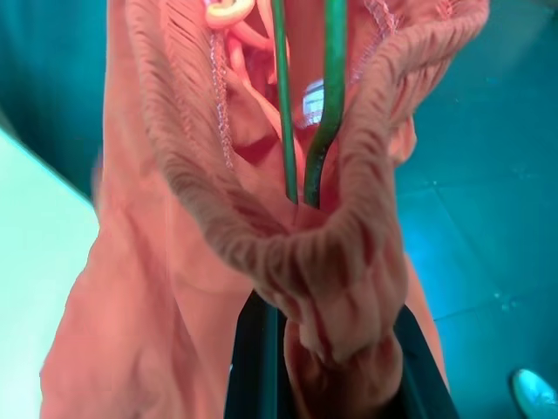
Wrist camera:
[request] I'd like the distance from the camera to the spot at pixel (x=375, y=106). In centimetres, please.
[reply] 6.6 centimetres.
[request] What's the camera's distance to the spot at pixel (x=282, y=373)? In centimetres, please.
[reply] 5.9 centimetres.
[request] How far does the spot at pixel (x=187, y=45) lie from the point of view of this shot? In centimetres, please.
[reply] 10.6 centimetres.
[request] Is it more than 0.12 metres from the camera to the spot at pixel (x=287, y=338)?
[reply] No.
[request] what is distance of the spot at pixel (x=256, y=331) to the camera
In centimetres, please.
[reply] 6.4 centimetres.
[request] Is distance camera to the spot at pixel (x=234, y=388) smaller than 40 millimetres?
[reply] No.
